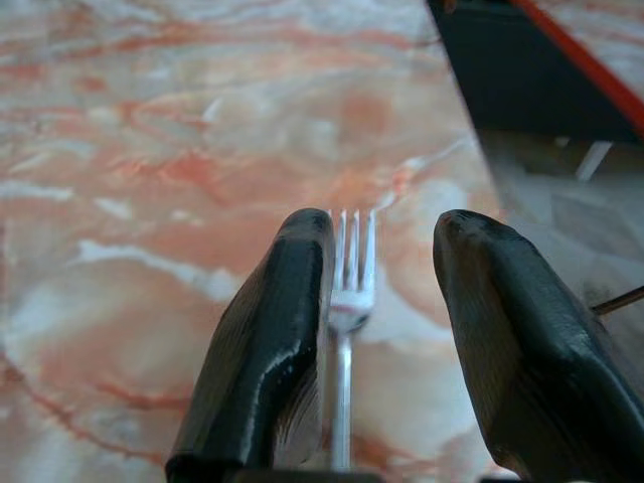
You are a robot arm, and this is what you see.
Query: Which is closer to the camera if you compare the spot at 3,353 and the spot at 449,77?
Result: the spot at 3,353
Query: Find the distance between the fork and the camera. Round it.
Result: roughly 7 inches
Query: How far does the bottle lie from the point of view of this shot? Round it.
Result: no bottle visible
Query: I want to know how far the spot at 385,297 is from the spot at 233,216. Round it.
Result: roughly 3 inches
